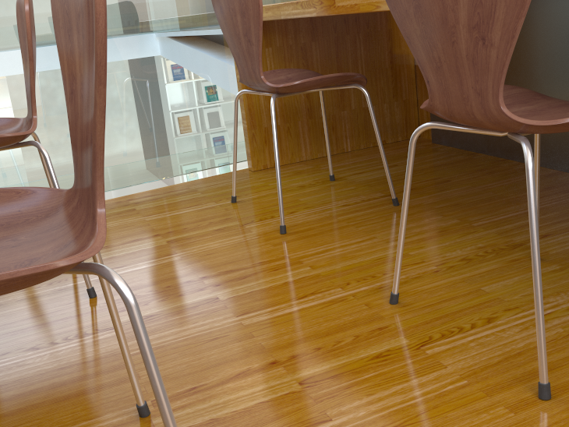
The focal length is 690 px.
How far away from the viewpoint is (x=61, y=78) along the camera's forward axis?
7.55ft

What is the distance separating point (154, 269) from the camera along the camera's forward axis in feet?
5.68

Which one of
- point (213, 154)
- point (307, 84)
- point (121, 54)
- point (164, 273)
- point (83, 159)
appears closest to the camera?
point (83, 159)

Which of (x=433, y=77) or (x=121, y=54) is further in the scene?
(x=121, y=54)

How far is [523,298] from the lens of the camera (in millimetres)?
1336

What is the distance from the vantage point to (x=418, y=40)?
1.13 meters

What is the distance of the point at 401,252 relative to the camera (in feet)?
4.37

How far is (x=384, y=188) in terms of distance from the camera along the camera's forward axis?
7.23 feet

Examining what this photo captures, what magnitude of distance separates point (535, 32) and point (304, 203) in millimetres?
893

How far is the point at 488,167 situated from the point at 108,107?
131 cm

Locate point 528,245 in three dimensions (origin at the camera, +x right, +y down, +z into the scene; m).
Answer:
(0.56, 0.07, 1.59)

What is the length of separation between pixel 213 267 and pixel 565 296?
80 cm

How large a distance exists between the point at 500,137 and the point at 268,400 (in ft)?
5.25

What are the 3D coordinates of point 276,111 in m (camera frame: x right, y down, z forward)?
(-0.03, -0.39, 2.62)

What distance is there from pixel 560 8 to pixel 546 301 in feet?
3.55

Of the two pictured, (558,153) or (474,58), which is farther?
(558,153)

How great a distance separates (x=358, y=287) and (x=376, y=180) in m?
0.89

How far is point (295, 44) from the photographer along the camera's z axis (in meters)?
2.59

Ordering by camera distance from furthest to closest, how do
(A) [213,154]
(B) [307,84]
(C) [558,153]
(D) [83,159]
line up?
(A) [213,154] → (C) [558,153] → (B) [307,84] → (D) [83,159]

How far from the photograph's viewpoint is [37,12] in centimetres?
222

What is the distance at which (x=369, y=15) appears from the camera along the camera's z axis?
269cm

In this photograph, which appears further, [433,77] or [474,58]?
[433,77]

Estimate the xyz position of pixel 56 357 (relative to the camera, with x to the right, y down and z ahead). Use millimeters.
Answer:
(-433, 272, 1328)
